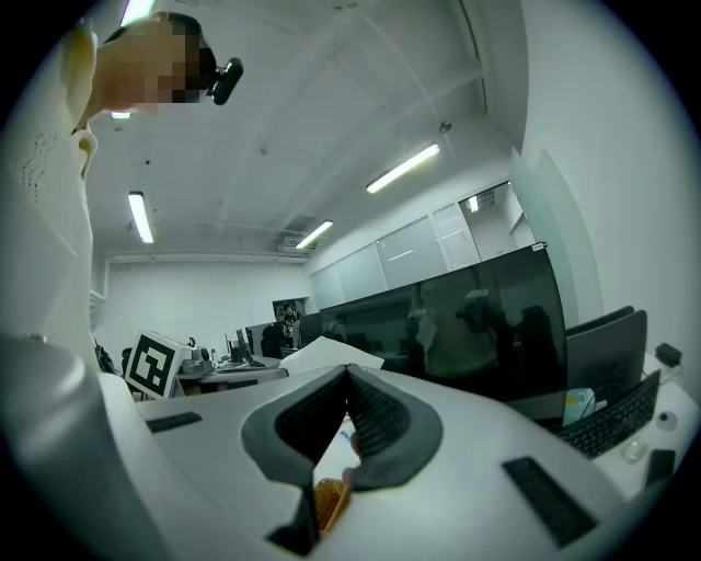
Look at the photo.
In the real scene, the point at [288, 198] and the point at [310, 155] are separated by 1.0 meters, point to point.
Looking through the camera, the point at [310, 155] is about 2.1 meters away.
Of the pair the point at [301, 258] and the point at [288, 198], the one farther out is the point at [301, 258].
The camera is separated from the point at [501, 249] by 1.9 meters.
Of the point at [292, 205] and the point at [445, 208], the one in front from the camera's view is the point at [445, 208].
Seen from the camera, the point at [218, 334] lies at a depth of 2.9 meters.
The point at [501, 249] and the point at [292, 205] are 3.7 meters apart.
